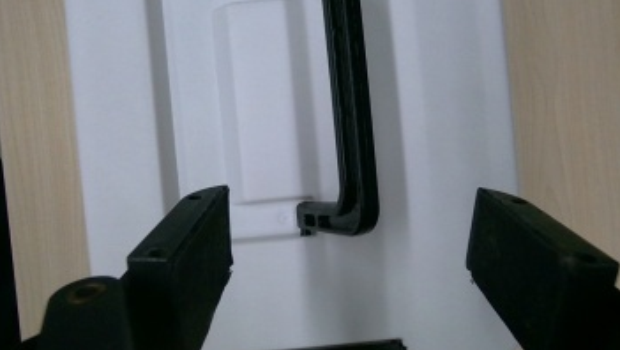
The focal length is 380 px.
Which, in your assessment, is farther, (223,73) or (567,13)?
(567,13)

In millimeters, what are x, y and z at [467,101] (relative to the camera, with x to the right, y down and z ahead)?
(61, -28, 148)

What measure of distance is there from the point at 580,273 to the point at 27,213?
35.1 centimetres

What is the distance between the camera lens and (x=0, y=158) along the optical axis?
1.191ft

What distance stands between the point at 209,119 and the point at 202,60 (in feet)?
0.080

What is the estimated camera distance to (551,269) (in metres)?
0.070

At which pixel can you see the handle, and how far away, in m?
[348, 103], 0.096 m

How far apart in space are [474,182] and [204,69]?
0.388ft

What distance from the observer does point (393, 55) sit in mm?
149

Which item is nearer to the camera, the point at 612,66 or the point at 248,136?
the point at 248,136

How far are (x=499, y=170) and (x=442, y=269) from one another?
0.044 metres

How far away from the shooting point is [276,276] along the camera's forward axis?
15.1 cm

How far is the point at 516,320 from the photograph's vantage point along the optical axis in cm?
8.1

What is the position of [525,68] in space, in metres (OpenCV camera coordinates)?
(0.168, -0.083, 0.298)

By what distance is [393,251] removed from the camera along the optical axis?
150mm

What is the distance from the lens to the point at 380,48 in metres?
0.149

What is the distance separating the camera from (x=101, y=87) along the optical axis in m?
0.154
